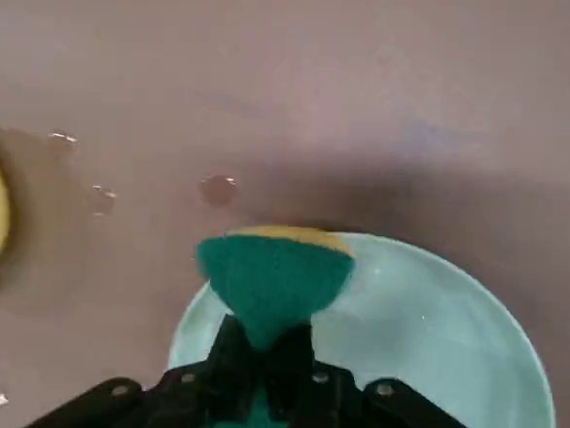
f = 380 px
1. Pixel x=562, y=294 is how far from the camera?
16.7 centimetres
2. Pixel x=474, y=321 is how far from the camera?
17.2 centimetres
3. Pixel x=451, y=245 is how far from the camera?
17.6 centimetres
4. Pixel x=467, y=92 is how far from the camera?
16.4 centimetres
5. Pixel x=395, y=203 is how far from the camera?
17.9 centimetres
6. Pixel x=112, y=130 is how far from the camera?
20.8 centimetres
